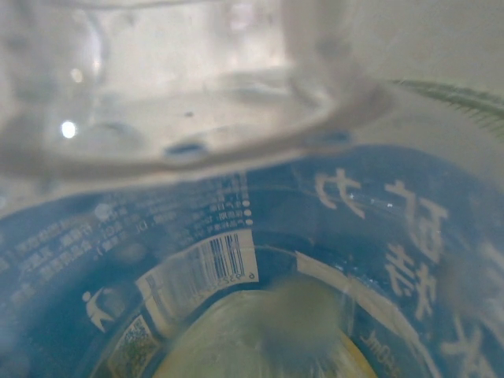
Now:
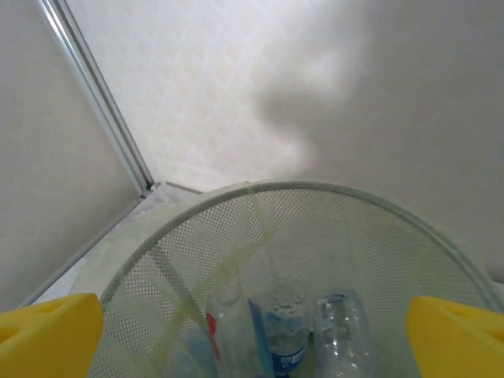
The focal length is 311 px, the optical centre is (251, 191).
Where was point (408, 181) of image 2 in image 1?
[456, 51]
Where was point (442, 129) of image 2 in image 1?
out of view
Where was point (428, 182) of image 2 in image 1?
[488, 41]
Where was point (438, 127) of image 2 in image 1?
out of view
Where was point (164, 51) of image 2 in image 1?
out of view
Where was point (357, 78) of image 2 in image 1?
out of view
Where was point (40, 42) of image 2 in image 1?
out of view
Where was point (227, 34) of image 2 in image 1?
out of view
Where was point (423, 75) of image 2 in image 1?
out of view
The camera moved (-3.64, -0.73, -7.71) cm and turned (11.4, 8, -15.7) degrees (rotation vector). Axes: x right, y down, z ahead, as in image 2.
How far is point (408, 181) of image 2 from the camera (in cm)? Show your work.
In image 1: (456, 51)
Lens distortion: small
With the camera's turn undone = (456, 51) rotated by (-11.4, -8, 15.7) degrees = (409, 174)
Shift in y = 174 − 181 = -7 px, too small to triangulate
Depth by eye ≈ 44.1 cm
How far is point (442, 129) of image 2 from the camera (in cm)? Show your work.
In image 1: out of view, so can't triangulate
Depth by eye ≈ 36.9 cm
